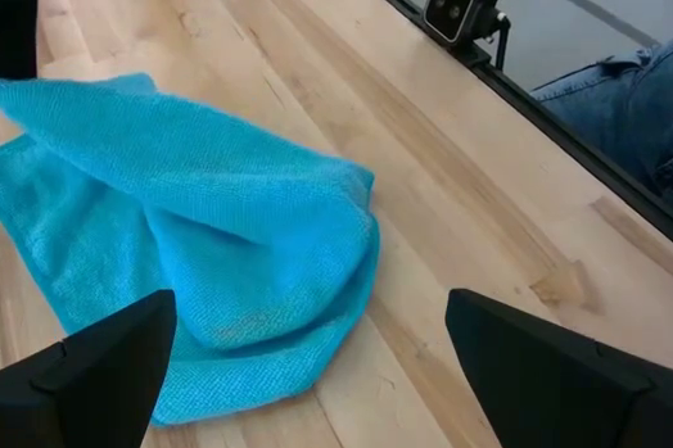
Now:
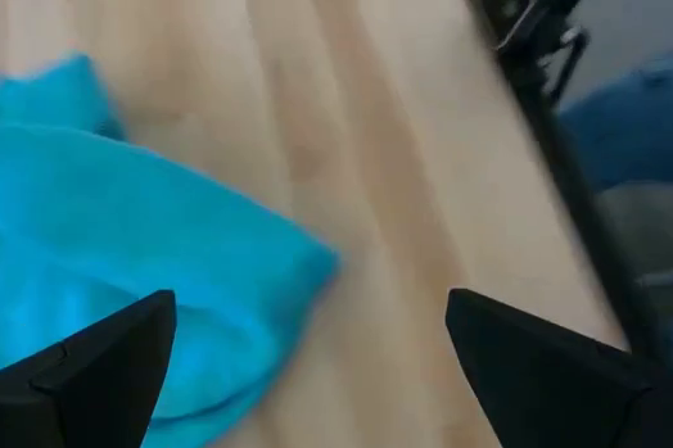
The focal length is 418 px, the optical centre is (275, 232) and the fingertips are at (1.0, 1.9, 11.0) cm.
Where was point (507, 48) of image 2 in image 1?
[457, 42]
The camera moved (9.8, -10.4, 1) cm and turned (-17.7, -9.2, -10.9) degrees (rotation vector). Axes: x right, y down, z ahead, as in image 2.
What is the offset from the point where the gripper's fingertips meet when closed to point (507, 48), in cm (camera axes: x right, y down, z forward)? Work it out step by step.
Match in image 1: (457, 42)
Lens distortion: small
Without the rotation = (457, 42) rotated by (17.7, 9.2, 10.9) degrees = (659, -117)
Shift in y = -117 - 48 = -165 px
Pixels from centre = -117 - 232 = -349 px
Depth = (focal length * move down - pixels from centre * move ahead) / shift = (418 * (-10.4) - (-349) * 1) / (-165) = (-4347.2 - (-349)) / (-165) = -3998.2 / (-165) = 24.2 cm
Right of the camera ≈ 13.6 cm
Down from the camera ≈ -10.8 cm
Offset = (right, down, depth) - fingertips = (13.6, -10.8, 24.2) - (1.0, 1.9, 11.0) = (12.6, -12.7, 13.2) cm
Between the fingers? no
